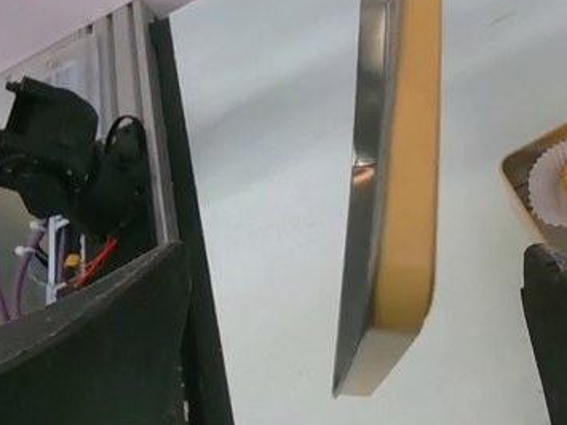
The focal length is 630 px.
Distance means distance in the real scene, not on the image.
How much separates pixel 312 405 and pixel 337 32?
35.7cm

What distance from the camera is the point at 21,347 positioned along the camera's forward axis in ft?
0.299

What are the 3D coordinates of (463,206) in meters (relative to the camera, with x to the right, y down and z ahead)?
(0.136, -0.004, 0.459)

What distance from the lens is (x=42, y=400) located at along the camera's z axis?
3.47 inches

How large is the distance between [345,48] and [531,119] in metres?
0.204

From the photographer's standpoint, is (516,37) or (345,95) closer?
(516,37)

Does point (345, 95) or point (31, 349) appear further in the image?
point (345, 95)

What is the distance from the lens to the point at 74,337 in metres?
0.097

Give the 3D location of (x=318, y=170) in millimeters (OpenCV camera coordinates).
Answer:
(31, -37, 540)

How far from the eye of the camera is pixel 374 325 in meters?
0.120

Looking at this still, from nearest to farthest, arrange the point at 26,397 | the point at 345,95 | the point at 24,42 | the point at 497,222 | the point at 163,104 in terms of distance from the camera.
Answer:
the point at 26,397
the point at 497,222
the point at 345,95
the point at 163,104
the point at 24,42

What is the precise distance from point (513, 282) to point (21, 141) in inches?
14.64

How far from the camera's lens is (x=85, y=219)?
0.561 m

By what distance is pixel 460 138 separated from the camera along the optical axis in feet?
1.603

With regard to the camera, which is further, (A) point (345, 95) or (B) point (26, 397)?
(A) point (345, 95)

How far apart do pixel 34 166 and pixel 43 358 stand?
44.1cm

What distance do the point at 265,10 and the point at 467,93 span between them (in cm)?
27.3

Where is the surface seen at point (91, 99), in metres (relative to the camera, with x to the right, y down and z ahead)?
(-0.214, -0.128, 0.729)

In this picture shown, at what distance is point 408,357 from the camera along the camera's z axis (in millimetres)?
426

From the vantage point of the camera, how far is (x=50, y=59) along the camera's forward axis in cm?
81.0

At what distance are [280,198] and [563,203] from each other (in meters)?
0.237

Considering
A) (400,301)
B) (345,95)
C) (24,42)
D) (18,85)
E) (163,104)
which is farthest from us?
(24,42)

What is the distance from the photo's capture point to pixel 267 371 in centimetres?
47.3
